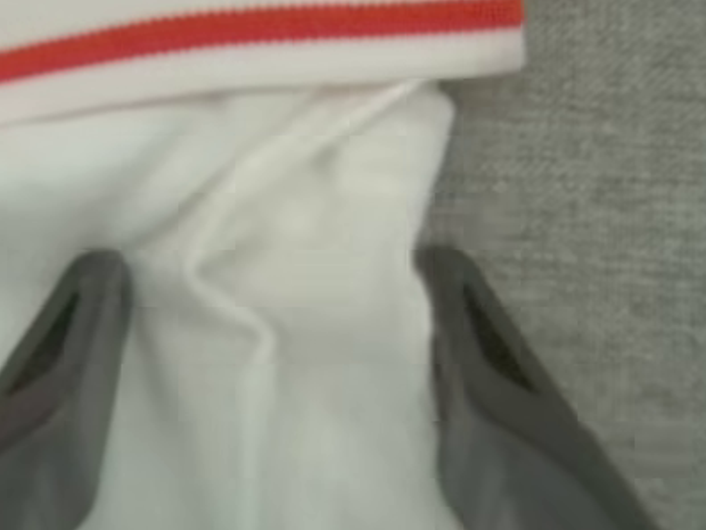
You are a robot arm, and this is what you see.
viewer distance to the spot at (84,143) (millimeters):
96
viewer distance to the spot at (202,336) (millimeters):
97
viewer distance to the spot at (73,282) (millimeters):
94
viewer distance to the spot at (2,95) (millimeters):
95
viewer distance to the spot at (70,236) (millimeters):
98
viewer distance to the spot at (125,400) (millimeters):
97
estimated depth of the spot at (569,84) (millimeters):
104
estimated 3D distance, the spot at (2,95) to the spot at (73,282) (millimeters):
23
